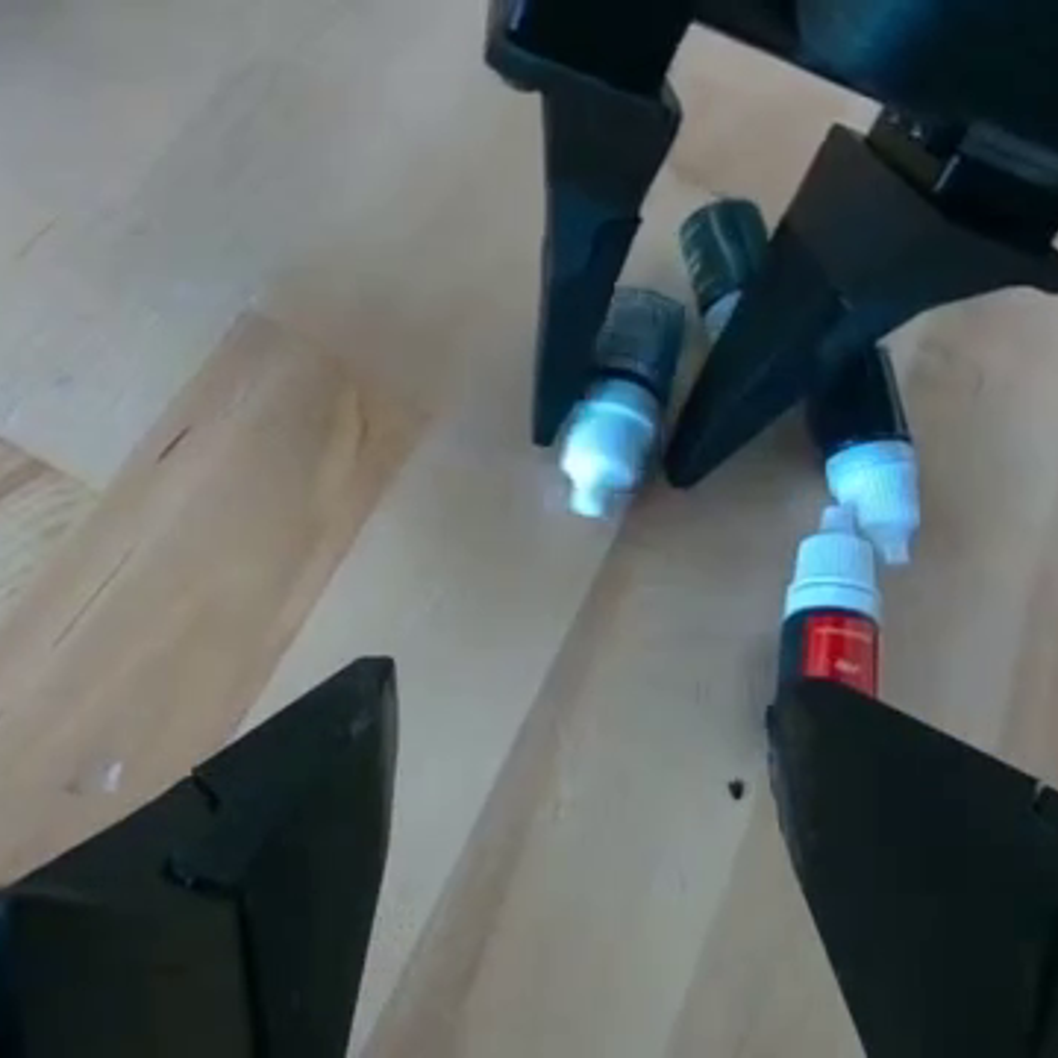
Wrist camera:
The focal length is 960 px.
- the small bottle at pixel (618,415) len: 5cm
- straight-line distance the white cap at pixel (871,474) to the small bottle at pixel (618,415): 6cm
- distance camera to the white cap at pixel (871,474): 20cm
